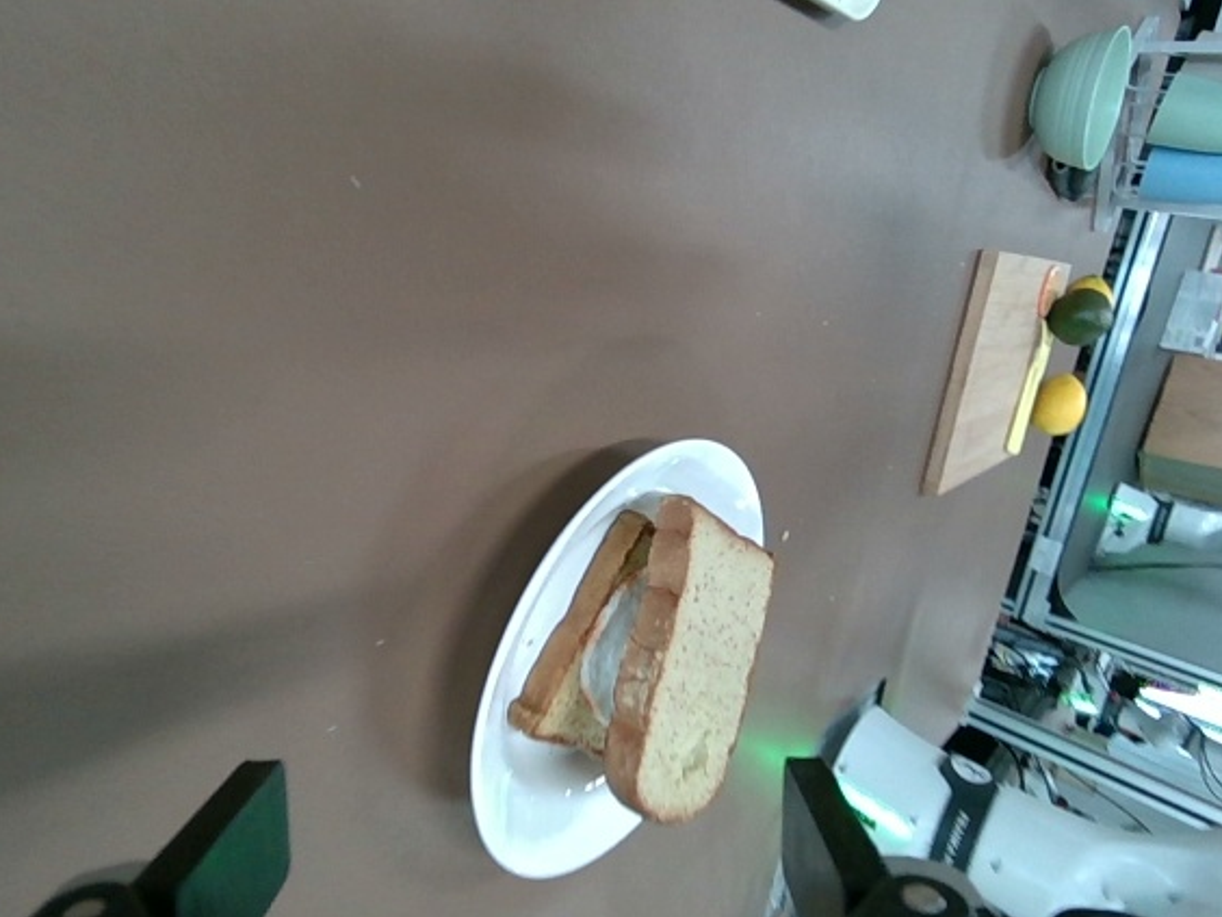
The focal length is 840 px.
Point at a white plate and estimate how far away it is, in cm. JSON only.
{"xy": [547, 811], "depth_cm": 40.0}
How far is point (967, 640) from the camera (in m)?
1.23
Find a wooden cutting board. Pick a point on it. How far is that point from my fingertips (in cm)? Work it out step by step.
Where the fingertips would meet: at (537, 776), depth ≈ 16.4 cm
Wooden cutting board: at (999, 330), depth ≈ 82.3 cm
Forward = object depth − fingertip depth = 82.3 − 16.4 = 65.9 cm
Right of the fingertips ≈ 41.4 cm
Down from the fingertips ≈ -18.9 cm
Straight-line distance = √(forward² + right² + down²) = √(65.9² + 41.4² + (-18.9)²) = 80.1 cm
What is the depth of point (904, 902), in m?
0.10
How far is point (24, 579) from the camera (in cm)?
21.3
